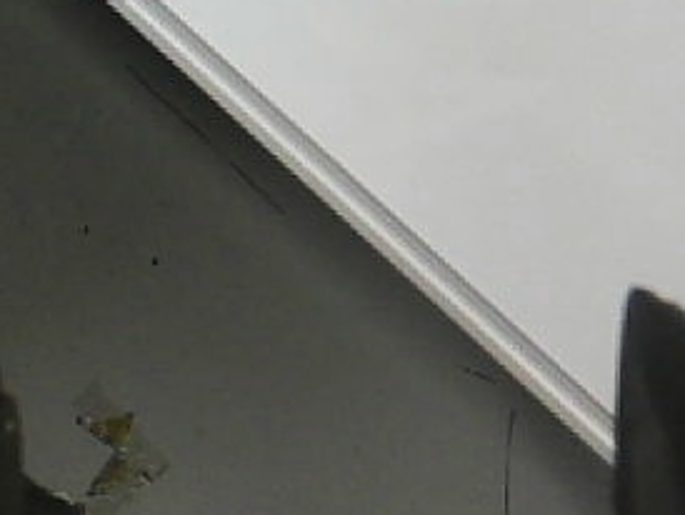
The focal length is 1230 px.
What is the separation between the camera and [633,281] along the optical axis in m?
0.426

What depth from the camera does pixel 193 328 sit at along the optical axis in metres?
1.114

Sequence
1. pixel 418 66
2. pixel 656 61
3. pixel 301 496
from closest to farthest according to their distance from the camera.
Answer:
1. pixel 656 61
2. pixel 418 66
3. pixel 301 496

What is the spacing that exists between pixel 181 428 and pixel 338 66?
2.333ft

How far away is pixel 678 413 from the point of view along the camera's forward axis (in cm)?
10.1

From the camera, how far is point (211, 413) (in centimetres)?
110.5

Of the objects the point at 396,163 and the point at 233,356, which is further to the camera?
the point at 233,356

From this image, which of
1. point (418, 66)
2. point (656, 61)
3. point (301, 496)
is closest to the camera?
point (656, 61)

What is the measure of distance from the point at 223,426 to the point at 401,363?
0.171 meters

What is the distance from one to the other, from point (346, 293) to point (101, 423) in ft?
0.806

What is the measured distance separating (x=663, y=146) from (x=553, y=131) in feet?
0.118

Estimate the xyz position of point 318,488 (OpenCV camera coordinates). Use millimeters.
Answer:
(-21, 199, 1114)

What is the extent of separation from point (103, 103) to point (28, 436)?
0.303 meters

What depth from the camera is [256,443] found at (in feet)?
3.635

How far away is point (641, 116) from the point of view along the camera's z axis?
0.390m

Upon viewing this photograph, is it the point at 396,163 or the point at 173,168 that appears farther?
the point at 173,168

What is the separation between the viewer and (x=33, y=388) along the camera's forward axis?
107.8 centimetres

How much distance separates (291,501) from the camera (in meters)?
1.106

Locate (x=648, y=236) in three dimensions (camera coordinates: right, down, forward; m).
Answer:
(0.101, -0.007, 0.413)

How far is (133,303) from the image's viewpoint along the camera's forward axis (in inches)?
43.60

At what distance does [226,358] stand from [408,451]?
0.600 ft

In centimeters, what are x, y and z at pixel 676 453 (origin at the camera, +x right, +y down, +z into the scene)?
(2.6, 1.5, 10.2)

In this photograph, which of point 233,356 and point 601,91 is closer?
point 601,91
